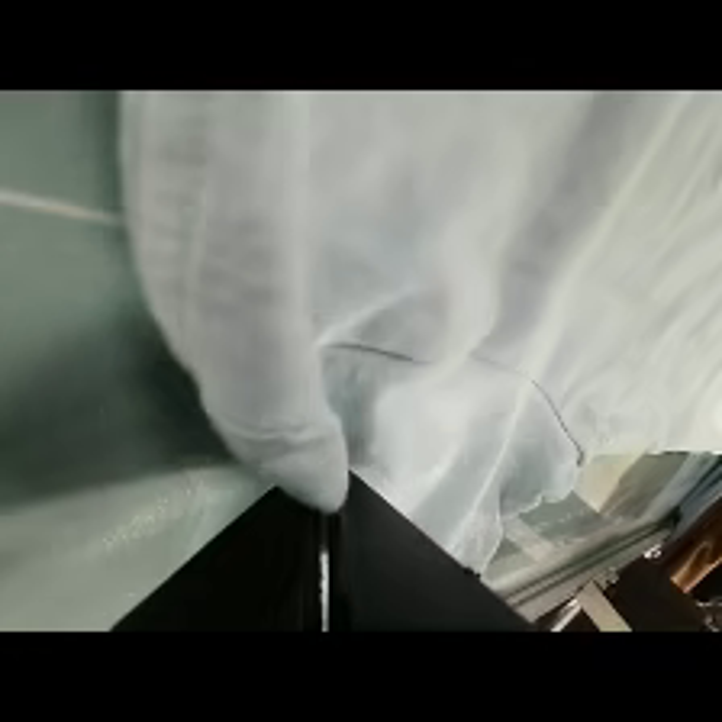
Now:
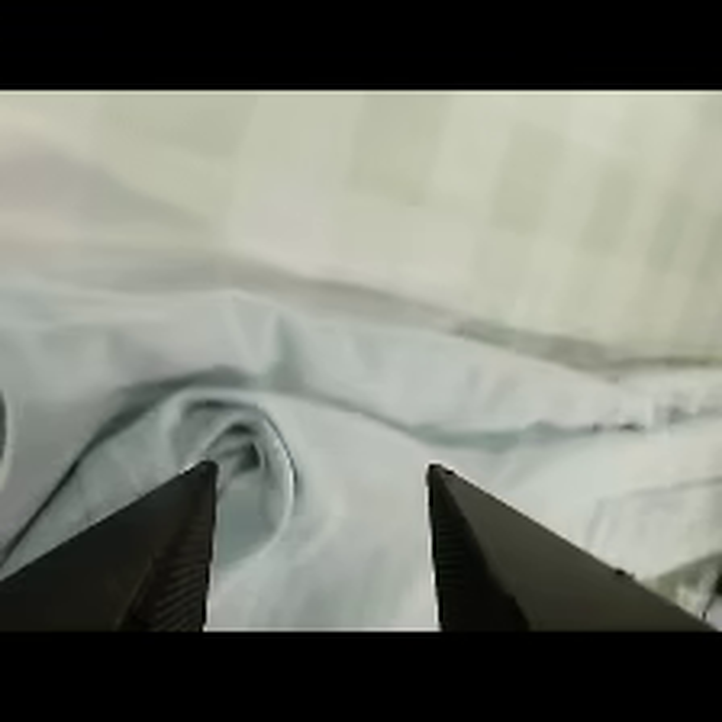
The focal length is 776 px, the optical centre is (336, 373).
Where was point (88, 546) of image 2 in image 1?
on the gripper
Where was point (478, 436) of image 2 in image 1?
out of view
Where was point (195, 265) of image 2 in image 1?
out of view
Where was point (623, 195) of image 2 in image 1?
out of view
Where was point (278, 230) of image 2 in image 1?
out of view
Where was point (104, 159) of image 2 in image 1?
out of view
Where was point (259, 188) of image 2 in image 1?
out of view
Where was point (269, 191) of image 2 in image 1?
out of view
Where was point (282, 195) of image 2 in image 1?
out of view
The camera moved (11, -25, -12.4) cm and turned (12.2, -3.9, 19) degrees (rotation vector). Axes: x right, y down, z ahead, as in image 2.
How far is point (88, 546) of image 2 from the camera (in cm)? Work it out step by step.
Match in image 1: it moves with the camera, so can't triangulate
Depth by eye ≈ 9.0 cm
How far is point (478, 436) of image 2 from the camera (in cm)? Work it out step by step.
Match in image 1: out of view, so can't triangulate
Depth by eye ≈ 33.6 cm
